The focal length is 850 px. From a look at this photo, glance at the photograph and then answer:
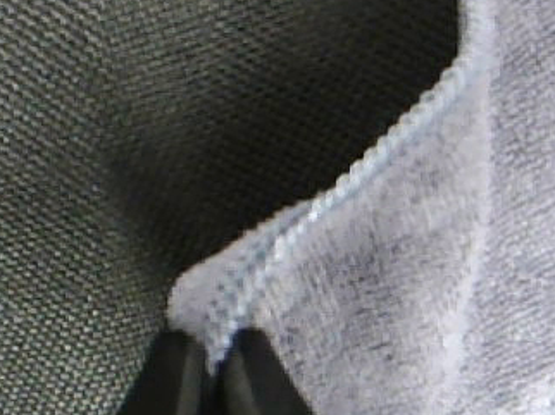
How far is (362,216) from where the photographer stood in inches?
5.15

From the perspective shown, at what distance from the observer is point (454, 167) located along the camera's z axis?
13.6 cm

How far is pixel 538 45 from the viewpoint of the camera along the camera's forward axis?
0.137 metres

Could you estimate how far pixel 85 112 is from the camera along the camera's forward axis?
141 mm

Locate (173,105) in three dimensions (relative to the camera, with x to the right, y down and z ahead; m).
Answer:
(-0.017, -0.017, 0.140)

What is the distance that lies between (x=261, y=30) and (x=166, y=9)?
1.6 centimetres

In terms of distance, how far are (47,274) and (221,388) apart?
0.193 ft

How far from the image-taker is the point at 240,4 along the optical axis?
0.135m

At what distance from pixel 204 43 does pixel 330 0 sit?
2.1 cm

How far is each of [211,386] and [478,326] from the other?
55 millimetres

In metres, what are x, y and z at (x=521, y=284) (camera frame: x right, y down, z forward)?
(0.039, 0.012, 0.144)

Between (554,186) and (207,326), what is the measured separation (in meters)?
0.064

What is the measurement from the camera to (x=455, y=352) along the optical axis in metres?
0.143

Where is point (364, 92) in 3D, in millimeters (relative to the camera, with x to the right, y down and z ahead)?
(14, -19, 139)

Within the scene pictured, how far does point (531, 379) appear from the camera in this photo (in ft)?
0.479

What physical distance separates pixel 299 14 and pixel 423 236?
40mm

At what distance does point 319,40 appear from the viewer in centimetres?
13.7

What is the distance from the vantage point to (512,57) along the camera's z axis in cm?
13.7
